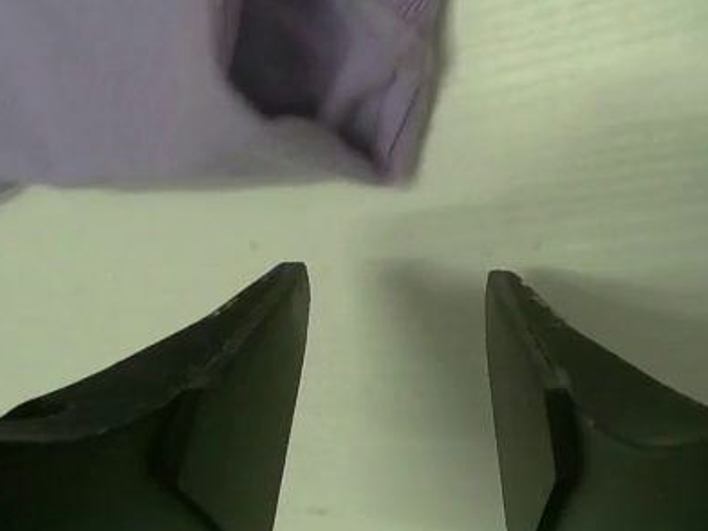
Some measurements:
Prompt: Is the point at (457,324) more distant from the camera than 300 millimetres?
Response: No.

Prompt: Is the point at (145,67) more distant from the camera than 120 millimetres?
Response: Yes.

Prompt: Is the point at (172,279) more distant from the camera than 500 millimetres?
Response: No.

Prompt: Is the point at (360,257) more distant from the camera than 110 millimetres?
Response: Yes.

Prompt: Is the point at (313,179) more distant from the camera than 94 millimetres?
Response: Yes.

